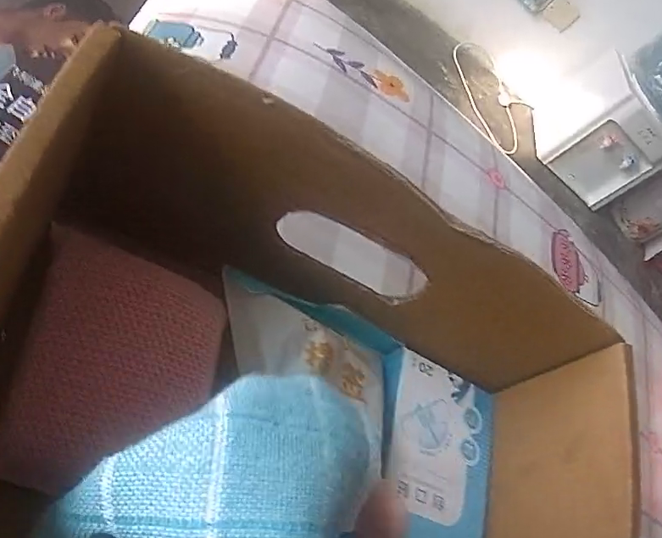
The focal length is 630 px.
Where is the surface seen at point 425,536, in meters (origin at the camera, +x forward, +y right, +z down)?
(0.290, 0.049, 0.128)

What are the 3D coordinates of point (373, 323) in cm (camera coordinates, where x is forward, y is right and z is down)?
(33.5, 2.2, 2.8)

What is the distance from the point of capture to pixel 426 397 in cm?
33.2

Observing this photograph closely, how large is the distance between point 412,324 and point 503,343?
5.0 centimetres

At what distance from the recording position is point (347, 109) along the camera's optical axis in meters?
0.466

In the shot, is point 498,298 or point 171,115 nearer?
point 171,115

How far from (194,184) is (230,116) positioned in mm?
43

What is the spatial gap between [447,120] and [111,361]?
0.393 meters

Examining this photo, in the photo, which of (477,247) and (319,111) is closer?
(477,247)

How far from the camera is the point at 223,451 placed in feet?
0.417

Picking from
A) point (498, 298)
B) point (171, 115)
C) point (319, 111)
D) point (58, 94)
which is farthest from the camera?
point (319, 111)

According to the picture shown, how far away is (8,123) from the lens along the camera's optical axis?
35.7cm

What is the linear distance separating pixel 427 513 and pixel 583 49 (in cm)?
173.4

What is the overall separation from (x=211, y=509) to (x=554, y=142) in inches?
69.57

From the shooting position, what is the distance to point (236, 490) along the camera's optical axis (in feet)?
0.404

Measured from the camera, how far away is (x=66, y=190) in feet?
0.908

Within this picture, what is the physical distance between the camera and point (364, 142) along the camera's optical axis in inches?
18.04

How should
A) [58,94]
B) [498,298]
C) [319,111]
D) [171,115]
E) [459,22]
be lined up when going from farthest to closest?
[459,22] > [319,111] > [498,298] > [171,115] > [58,94]

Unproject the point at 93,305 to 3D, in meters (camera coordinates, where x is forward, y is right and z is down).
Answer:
(0.247, -0.096, 0.013)

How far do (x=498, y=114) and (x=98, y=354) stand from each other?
1647 millimetres

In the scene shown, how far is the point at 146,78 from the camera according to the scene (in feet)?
0.743

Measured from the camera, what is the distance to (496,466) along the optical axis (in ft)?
1.095

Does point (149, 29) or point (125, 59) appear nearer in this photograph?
point (125, 59)
